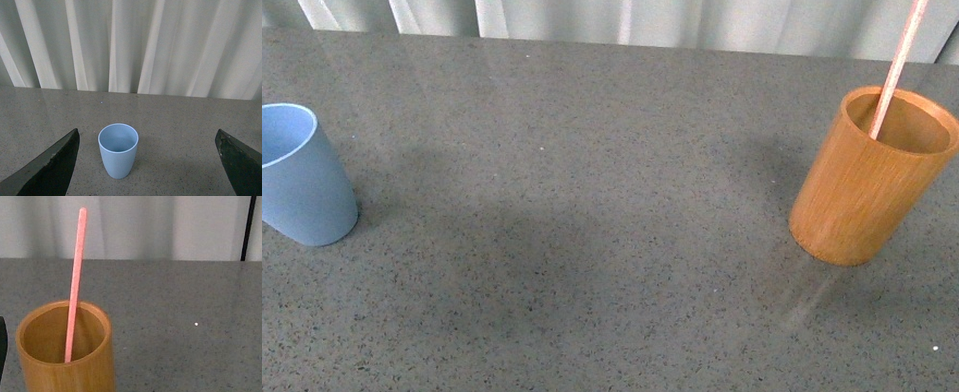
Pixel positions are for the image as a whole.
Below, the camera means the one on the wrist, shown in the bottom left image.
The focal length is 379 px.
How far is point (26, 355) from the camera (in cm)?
29.2
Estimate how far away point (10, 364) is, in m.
0.457
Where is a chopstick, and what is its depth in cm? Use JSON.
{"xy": [75, 276], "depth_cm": 34.3}
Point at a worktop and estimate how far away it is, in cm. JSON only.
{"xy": [228, 343], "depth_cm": 48.5}
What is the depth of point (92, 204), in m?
0.608
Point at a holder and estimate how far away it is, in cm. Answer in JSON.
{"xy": [69, 390], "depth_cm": 29.8}
